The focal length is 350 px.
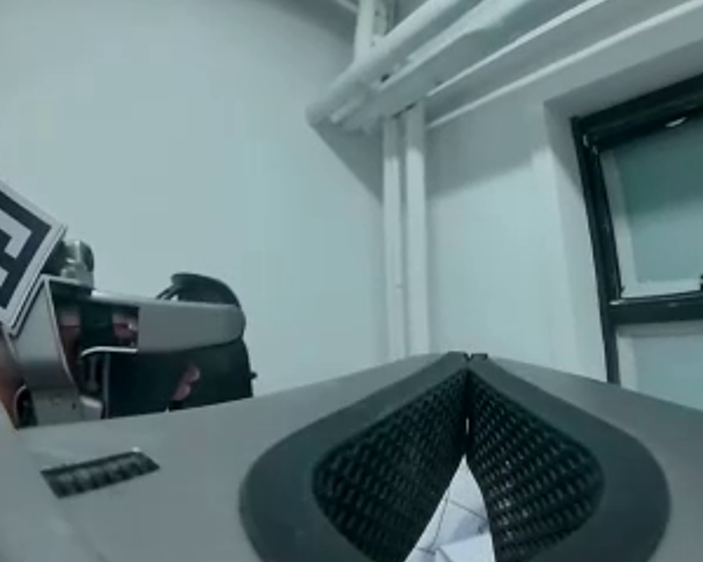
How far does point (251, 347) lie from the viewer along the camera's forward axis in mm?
1665

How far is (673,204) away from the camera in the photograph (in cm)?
98.0

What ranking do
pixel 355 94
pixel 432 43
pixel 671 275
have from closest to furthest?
1. pixel 671 275
2. pixel 432 43
3. pixel 355 94

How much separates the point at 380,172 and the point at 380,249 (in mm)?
459

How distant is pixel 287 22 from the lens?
1.721 metres

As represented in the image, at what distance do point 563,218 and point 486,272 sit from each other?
0.424 m

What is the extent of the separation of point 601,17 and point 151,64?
6.334ft

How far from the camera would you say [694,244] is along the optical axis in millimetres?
935

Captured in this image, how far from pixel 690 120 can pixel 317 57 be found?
6.424ft

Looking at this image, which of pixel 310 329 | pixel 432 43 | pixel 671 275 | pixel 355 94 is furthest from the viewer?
pixel 310 329

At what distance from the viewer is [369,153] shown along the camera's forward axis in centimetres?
199.7

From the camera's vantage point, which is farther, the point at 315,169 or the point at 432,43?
the point at 315,169

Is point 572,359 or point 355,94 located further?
point 355,94

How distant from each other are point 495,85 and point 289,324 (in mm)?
1462

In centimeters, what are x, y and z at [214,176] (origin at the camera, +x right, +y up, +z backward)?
(-62.7, 43.1, -157.9)

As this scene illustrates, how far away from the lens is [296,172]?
177.6cm

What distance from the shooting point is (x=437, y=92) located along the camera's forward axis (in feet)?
4.984

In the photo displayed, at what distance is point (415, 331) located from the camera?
157.0 centimetres

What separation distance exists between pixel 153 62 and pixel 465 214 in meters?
1.602

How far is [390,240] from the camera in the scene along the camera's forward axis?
1.680 metres

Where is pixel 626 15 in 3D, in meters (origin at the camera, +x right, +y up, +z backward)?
(0.943, 0.918, -0.752)

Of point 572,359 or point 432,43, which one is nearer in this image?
point 572,359

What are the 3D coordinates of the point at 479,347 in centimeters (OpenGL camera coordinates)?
(53.3, -30.9, -150.9)
